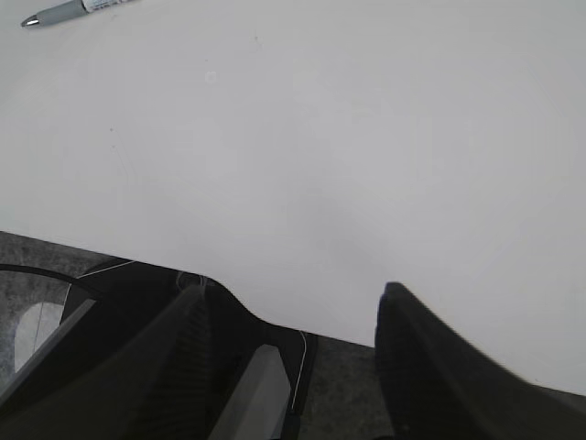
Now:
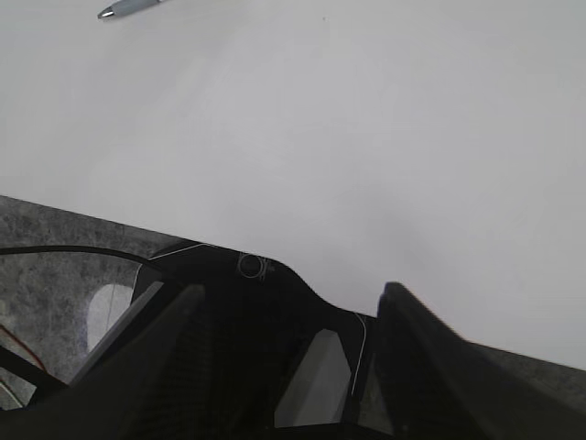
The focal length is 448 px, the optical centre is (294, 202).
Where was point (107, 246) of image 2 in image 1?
[35, 263]
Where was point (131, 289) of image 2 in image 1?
[61, 308]
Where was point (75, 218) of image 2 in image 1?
[0, 233]
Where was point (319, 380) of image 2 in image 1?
[258, 397]
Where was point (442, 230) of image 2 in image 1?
[369, 245]
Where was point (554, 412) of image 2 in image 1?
on the gripper
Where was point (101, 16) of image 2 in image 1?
[25, 25]
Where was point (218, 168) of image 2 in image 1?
[148, 183]
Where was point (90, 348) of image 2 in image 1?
[15, 371]
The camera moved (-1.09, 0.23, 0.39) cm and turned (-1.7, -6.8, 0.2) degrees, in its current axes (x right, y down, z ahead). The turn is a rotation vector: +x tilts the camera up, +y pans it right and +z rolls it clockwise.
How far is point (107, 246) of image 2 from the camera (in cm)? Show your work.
In image 1: (35, 263)
Lens distortion: small
Corrected for the turn = (35, 263) rotated by (1.7, 6.8, -0.2) degrees = (103, 247)
Disparity in x = 103 − 107 = -4 px, too small to triangulate
Depth ≈ 124.5 cm
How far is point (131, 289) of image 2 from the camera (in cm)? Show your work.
In image 1: (61, 308)
Lens distortion: small
Corrected for the turn = (61, 308) rotated by (1.7, 6.8, -0.2) degrees = (126, 290)
Disparity in x = 126 − 131 = -5 px, too small to triangulate
Depth ≈ 120.8 cm
